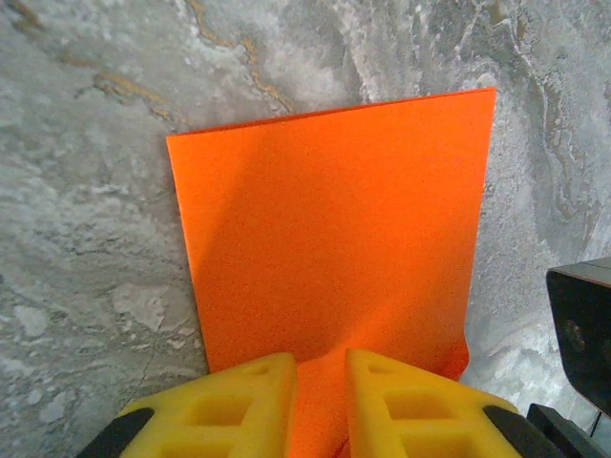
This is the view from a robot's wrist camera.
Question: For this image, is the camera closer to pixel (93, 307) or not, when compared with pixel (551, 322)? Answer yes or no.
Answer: Yes

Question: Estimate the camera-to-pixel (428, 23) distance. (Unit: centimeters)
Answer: 8.7 centimetres

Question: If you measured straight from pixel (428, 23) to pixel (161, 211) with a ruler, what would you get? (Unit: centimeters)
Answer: 7.3 centimetres

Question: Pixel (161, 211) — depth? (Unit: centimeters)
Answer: 6.3 centimetres

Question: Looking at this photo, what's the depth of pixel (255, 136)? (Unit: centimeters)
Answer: 6.8 centimetres

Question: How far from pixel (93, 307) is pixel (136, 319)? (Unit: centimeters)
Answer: 0.7 centimetres

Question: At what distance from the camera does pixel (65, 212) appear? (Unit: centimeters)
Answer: 5.4 centimetres

